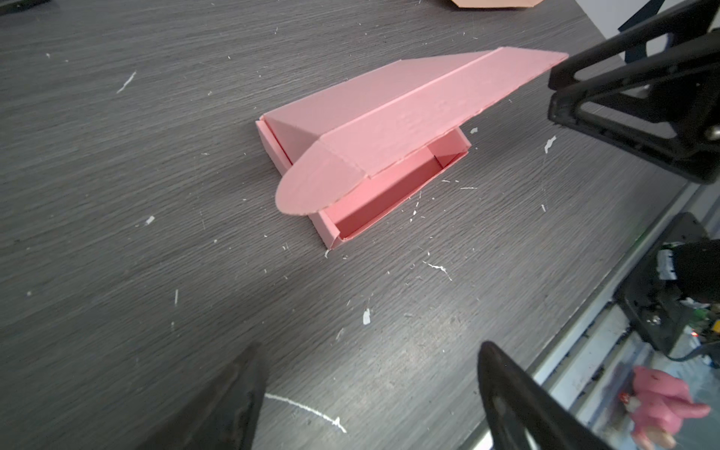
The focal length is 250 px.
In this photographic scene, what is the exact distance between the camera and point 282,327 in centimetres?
18.9

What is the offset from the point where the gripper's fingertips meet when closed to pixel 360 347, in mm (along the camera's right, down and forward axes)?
(-6, 47, 104)

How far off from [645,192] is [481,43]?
29.5 cm

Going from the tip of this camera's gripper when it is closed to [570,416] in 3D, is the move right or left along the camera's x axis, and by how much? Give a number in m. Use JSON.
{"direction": "right", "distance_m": 0.051}

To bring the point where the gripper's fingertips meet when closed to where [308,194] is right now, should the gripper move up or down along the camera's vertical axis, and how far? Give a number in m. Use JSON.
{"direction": "up", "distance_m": 0.059}

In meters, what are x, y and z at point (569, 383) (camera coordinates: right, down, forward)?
(0.184, 0.146, 0.232)

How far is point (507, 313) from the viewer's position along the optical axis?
239mm

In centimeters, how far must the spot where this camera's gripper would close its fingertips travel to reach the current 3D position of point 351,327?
11.2

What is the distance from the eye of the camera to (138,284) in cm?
17.4

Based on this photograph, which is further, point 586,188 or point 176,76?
point 586,188

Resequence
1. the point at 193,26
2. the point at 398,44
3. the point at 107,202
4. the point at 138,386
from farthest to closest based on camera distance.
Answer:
the point at 398,44, the point at 193,26, the point at 107,202, the point at 138,386

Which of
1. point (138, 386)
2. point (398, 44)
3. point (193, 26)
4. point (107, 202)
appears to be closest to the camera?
point (138, 386)

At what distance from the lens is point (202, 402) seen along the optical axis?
6.5 cm

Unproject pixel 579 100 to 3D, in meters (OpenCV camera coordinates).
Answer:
(0.118, -0.060, 0.141)

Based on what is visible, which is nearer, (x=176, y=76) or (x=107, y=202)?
(x=107, y=202)

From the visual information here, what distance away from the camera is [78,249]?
170mm

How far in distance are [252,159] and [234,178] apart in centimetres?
2.2

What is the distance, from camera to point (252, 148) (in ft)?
0.726

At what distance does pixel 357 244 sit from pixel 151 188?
165mm

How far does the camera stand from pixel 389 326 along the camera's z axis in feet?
0.683

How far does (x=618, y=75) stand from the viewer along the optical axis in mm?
128

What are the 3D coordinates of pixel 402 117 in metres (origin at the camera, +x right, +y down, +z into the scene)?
(0.015, -0.042, 0.117)

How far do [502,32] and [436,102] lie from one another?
0.350 m

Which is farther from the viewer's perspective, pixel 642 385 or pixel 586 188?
pixel 586 188

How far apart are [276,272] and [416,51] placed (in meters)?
0.285

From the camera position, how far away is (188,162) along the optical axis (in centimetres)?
20.4
